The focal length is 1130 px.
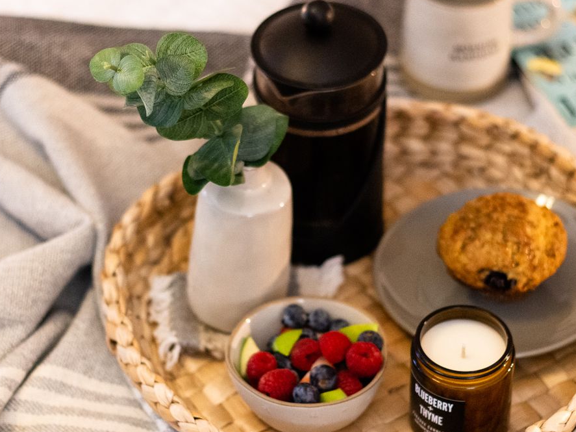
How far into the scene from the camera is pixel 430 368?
2.40 ft

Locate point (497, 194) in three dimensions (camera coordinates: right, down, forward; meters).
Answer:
(0.16, -0.02, 0.85)

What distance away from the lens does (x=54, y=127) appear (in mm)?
1003

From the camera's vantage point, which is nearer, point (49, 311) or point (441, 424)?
point (441, 424)

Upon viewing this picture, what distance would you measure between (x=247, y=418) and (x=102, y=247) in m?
0.20

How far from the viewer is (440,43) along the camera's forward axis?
3.50 ft

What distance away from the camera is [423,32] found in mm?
1069

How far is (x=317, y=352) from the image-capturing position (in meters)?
0.79

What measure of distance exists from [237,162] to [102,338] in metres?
0.21

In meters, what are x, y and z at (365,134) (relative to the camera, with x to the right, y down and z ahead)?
(0.06, -0.06, 0.86)

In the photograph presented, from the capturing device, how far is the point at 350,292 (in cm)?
93

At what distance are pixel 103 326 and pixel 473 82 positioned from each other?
0.44m

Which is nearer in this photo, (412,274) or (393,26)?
(412,274)

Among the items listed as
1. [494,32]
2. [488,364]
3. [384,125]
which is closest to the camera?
[488,364]

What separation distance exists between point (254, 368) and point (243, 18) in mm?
545

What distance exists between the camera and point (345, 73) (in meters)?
0.81

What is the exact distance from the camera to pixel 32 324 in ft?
2.92

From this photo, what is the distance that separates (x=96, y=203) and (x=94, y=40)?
0.24 metres

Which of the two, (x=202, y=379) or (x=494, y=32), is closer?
(x=202, y=379)

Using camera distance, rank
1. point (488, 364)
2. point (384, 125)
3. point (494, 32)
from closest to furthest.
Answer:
point (488, 364) < point (384, 125) < point (494, 32)

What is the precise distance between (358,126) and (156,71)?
190 mm

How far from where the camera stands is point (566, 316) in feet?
2.79

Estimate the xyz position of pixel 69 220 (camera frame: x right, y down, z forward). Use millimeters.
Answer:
(-183, 4, 947)
